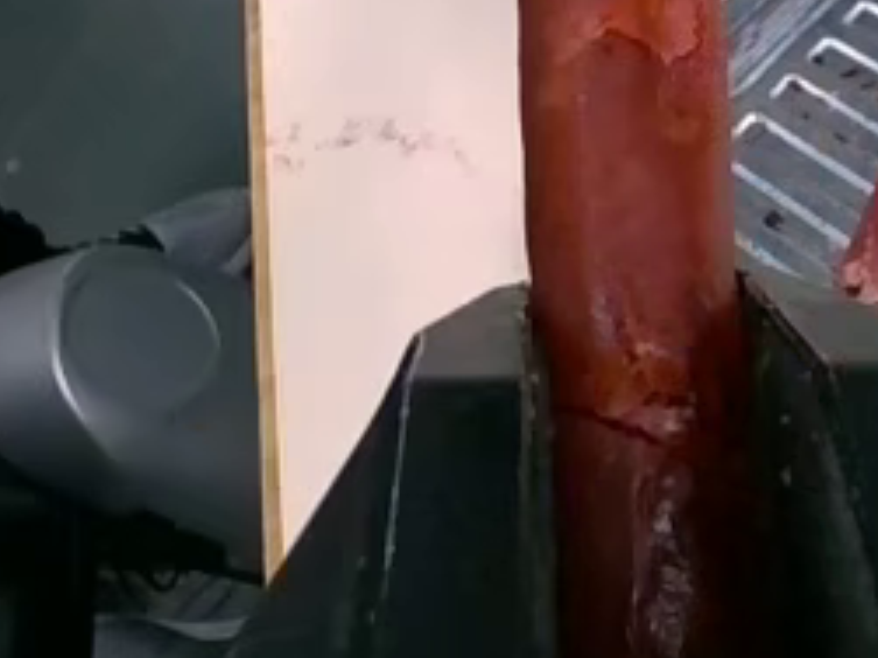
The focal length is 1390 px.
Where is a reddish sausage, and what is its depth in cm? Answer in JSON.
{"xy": [620, 40], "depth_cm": 9.3}
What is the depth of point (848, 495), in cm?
6.8
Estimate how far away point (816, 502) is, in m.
0.07
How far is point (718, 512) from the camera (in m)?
0.09
